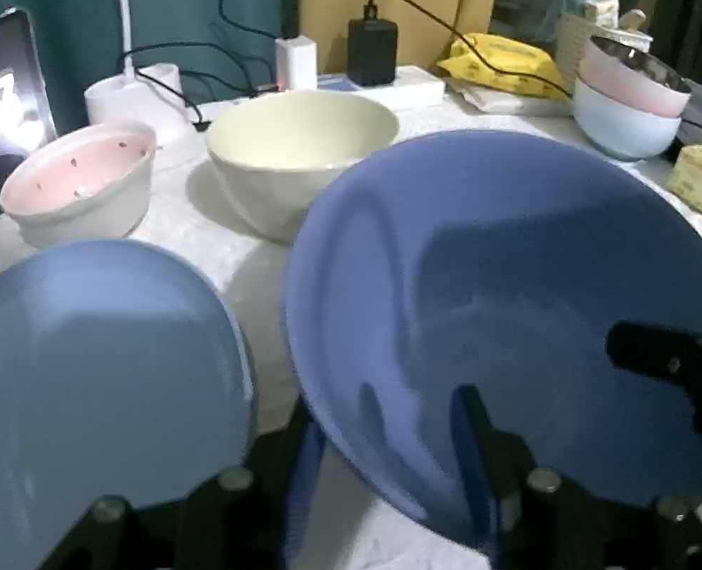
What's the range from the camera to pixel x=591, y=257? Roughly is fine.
I'd estimate 18 centimetres.

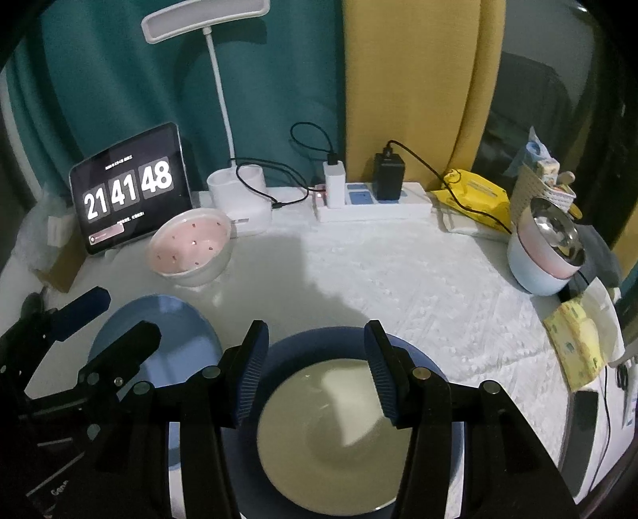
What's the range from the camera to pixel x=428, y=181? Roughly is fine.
I'd estimate 39 centimetres.

